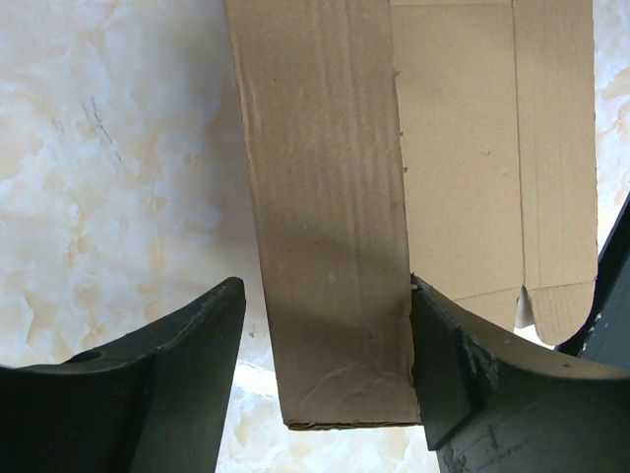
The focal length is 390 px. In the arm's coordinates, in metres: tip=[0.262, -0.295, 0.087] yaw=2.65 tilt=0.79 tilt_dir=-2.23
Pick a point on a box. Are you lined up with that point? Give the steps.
Box: at (490, 74)
Going straight down, the gripper lands at: (322, 286)
Offset right in the image ≈ 0.111 m
Offset up in the image ≈ 0.106 m
Image right, in the arm's axes = (cos(yaw), sin(yaw)) = (cos(2.65), sin(2.65)) = (-0.882, 0.472)
Image up, in the arm's axes = (-sin(yaw), cos(yaw)) = (-0.472, -0.882)
Move = offset right × image right + offset up × image up = 0.111 × (-0.882, 0.472) + 0.106 × (-0.472, -0.882) = (-0.148, -0.041) m
Goal = tip + move = (0.262, -0.295) + (-0.148, -0.041) = (0.114, -0.336) m
Length of the move = √((-0.148)² + (-0.041)²) = 0.154 m
Lined up (within 0.02 m)? 0.154 ≥ 0.02, so no
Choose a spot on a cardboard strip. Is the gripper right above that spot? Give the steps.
Cardboard strip: at (313, 58)
Going straight down, the gripper lands at: (322, 286)
Offset right in the image ≈ -0.006 m
Offset up in the image ≈ 0.075 m
Image right, in the arm's axes = (cos(yaw), sin(yaw)) = (cos(2.65), sin(2.65)) = (-0.882, 0.472)
Image up, in the arm's axes = (-sin(yaw), cos(yaw)) = (-0.472, -0.882)
Move = offset right × image right + offset up × image up = -0.006 × (-0.882, 0.472) + 0.075 × (-0.472, -0.882) = (-0.030, -0.069) m
Goal = tip + move = (0.262, -0.295) + (-0.030, -0.069) = (0.232, -0.364) m
Length of the move = √((-0.030)² + (-0.069)²) = 0.075 m
Lined up (within 0.02 m)? 0.075 ≥ 0.02, so no
